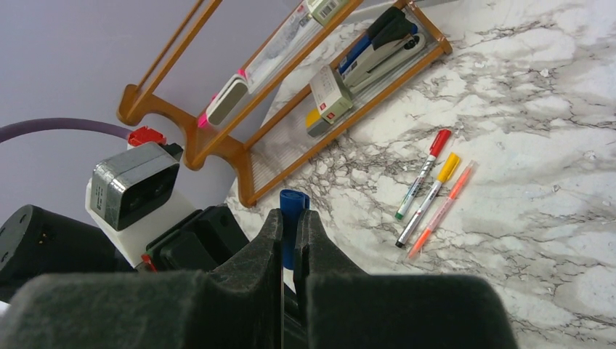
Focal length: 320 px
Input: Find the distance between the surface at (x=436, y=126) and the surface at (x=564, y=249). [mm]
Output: about 222 mm
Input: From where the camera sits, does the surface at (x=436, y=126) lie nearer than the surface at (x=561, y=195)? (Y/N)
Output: N
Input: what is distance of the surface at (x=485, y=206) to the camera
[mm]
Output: about 371 mm
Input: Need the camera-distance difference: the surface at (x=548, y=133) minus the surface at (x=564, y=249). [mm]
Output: about 48 mm
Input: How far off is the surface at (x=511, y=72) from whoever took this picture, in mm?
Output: about 412 mm
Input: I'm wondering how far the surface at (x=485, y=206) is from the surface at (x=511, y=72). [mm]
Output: about 187 mm
